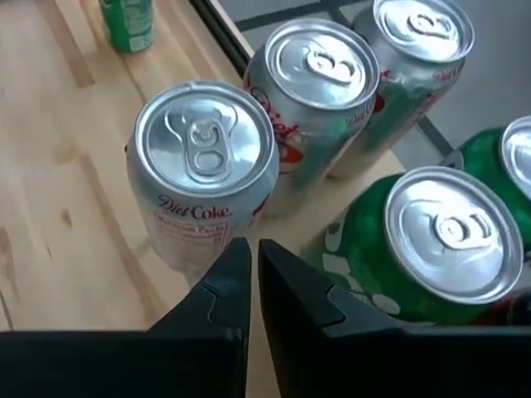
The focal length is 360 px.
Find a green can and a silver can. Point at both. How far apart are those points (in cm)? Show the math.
Green can: pixel (419, 248), depth ≈ 13.0 cm
Silver can: pixel (200, 153), depth ≈ 13.7 cm
Offset in the image plane ≈ 8.8 cm
Depth offset = 13.7 - 13.0 = 0.7 cm
Total distance = √(offset in the image plane² + depth offset²) = √(8.8² + 0.7²) = 8.8 cm
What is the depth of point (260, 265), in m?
0.096
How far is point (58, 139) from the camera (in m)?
0.434
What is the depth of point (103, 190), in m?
0.413
